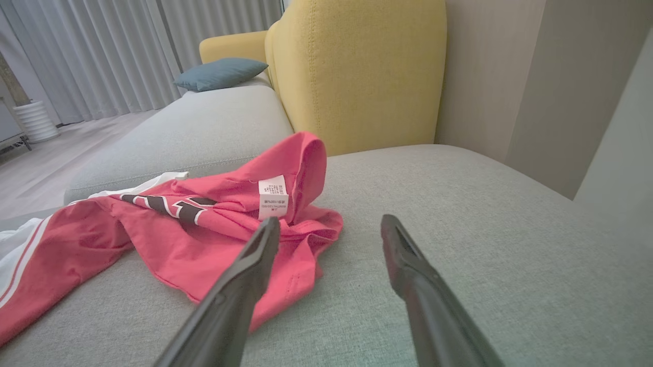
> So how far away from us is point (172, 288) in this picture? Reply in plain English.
The depth is 0.7 feet.
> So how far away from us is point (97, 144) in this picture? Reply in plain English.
The depth is 6.9 feet.
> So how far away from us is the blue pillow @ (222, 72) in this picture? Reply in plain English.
The depth is 4.9 feet.
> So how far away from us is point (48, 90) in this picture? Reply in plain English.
The depth is 9.4 feet.
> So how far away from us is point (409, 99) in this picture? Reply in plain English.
The depth is 1.7 feet.
